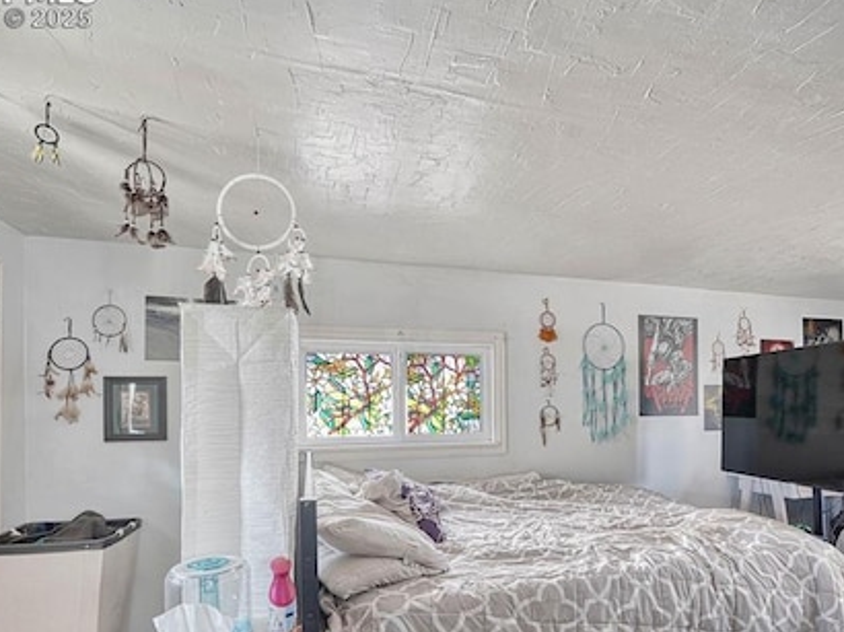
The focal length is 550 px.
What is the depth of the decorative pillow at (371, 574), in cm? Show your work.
Edge pixels: (320, 562), (439, 572)
True size ≈ 37.8 cm
Size in the image = √((439 - 320)² + (572 - 562)²) = 119 px
Depth = focal length · true size / size in the image = 550 · 37.8 / 119 = 174.7 cm
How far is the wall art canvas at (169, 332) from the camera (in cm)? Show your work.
Edge pixels: (167, 296), (162, 361)
True size ≈ 36.8 cm
Size in the image = √((167 - 162)² + (361 - 296)²) = 65 px
Depth = focal length · true size / size in the image = 550 · 36.8 / 65 = 311.4 cm
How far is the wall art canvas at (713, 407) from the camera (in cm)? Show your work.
Edge pixels: (712, 384), (712, 431)
True size ≈ 37.8 cm
Size in the image = 431 - 384 = 47 px
Depth = focal length · true size / size in the image = 550 · 37.8 / 47 = 442.3 cm
